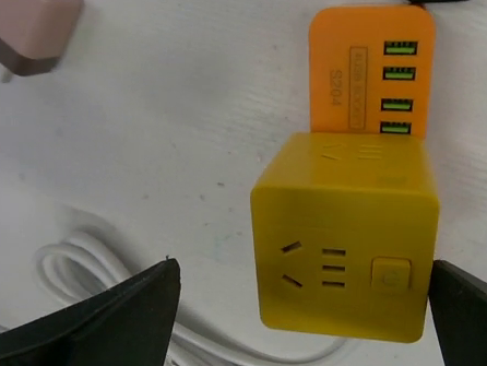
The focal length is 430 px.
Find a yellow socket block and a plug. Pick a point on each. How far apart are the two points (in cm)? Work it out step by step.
Yellow socket block: pixel (345, 203), depth ≈ 13.2 cm
Plug: pixel (18, 10), depth ≈ 19.4 cm
Gap in the image plane ≈ 17.0 cm
Depth gap = 19.4 - 13.2 = 6.2 cm
Total distance = √(gap in the image plane² + depth gap²) = √(17.0² + 6.2²) = 18.1 cm
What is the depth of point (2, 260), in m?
0.31
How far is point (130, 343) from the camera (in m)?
0.11
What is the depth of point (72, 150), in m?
0.25
